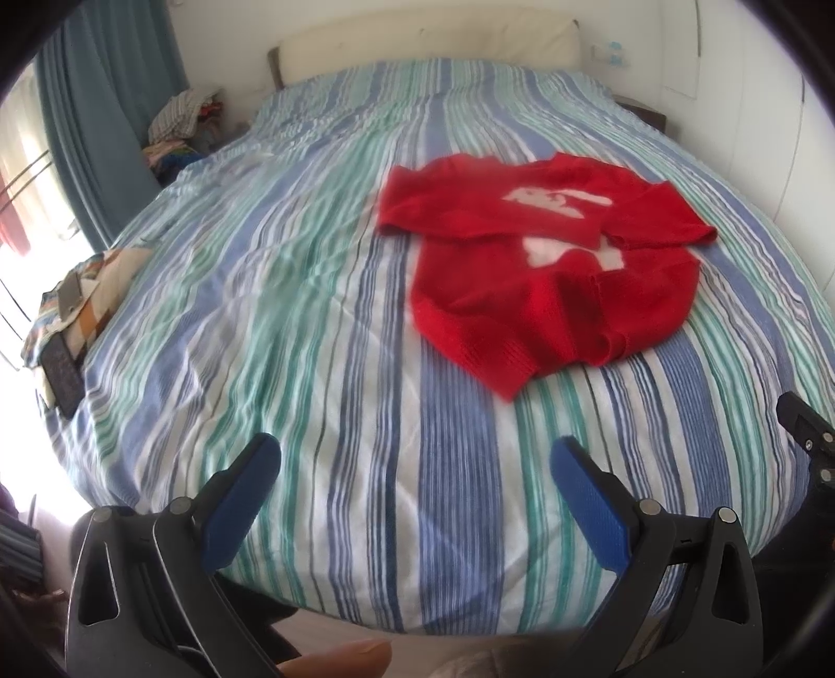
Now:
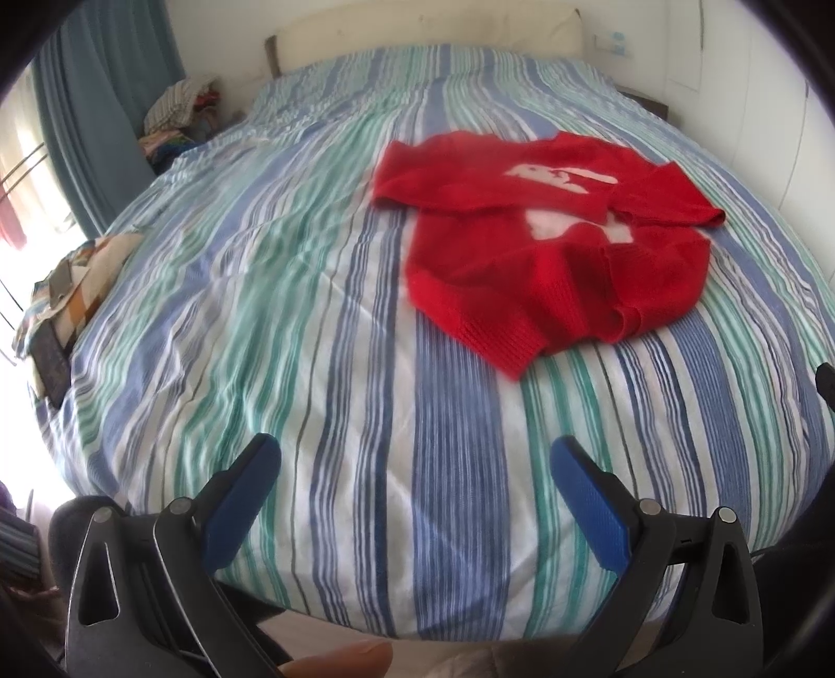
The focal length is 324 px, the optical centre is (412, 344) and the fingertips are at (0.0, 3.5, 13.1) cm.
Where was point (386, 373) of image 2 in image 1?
[394, 394]
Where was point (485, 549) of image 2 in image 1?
[482, 550]
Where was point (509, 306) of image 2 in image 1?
[504, 333]
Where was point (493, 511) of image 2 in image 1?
[489, 516]
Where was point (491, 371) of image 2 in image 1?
[488, 393]
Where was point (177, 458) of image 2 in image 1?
[200, 471]
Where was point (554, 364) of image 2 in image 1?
[545, 386]
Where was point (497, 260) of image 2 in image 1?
[494, 290]
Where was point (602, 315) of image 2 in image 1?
[590, 341]
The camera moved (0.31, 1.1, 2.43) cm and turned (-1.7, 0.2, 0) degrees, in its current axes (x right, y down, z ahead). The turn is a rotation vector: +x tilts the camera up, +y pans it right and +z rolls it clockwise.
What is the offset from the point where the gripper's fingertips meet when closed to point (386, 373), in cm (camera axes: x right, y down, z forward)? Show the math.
In image 1: (394, 394)
Lens distortion: too large to triangulate
Depth by eye ≈ 21.4 cm
Right of the camera = (x - centre x) * depth / focal length = (386 - 412) * 21.4 / 324 = -1.7 cm
Down from the camera = (y - centre y) * depth / focal length = (373 - 344) * 21.4 / 324 = 1.9 cm
Offset = (right, down, depth) - fingertips = (-1.7, 1.9, 21.4) - (0.0, 3.5, 13.1) = (-1.7, -1.6, 8.3) cm
Between the fingers? no
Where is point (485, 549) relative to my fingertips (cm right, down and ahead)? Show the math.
In image 1: (482, 550)
Lens distortion: too large to triangulate
Depth by eye ≈ 14.1 cm
Right of the camera ≈ 3.8 cm
Down from the camera ≈ 10.7 cm
Offset = (right, down, depth) - fingertips = (3.8, 10.7, 14.1) - (0.0, 3.5, 13.1) = (3.8, 7.2, 1.0) cm
Between the fingers? no
